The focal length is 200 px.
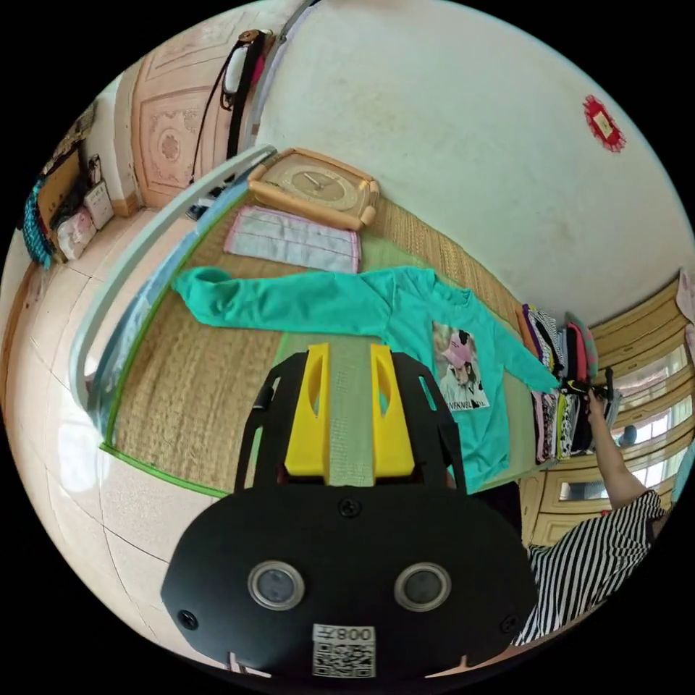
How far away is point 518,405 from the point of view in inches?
32.04

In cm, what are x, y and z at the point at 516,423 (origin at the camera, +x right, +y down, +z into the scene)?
(80.8, 33.7, 75.8)

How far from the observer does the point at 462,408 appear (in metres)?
0.598

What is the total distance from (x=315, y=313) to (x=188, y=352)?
26.3 cm

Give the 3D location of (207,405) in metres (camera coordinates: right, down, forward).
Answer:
(-0.245, 0.089, 0.292)

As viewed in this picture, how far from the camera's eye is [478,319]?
0.796 metres

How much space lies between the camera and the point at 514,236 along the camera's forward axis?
83.9 cm

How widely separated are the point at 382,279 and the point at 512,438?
2.933 feet

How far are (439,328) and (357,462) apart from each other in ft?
1.617

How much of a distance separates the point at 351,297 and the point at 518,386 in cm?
103.1

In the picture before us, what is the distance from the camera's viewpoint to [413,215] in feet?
2.780

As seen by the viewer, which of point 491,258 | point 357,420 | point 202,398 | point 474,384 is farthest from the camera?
point 491,258

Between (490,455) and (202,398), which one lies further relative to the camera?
(490,455)

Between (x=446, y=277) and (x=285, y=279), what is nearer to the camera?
(x=285, y=279)

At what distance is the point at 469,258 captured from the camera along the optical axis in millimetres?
1002

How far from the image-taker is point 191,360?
298 millimetres

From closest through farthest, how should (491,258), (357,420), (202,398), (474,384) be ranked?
(202,398) < (357,420) < (474,384) < (491,258)

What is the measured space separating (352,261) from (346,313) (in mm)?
186

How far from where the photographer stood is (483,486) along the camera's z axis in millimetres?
561

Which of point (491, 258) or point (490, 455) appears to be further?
point (491, 258)

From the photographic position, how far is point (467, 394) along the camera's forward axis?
24.93 inches

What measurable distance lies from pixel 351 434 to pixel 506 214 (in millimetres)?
1287

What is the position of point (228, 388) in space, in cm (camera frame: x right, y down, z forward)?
(-21.3, 6.1, 31.6)
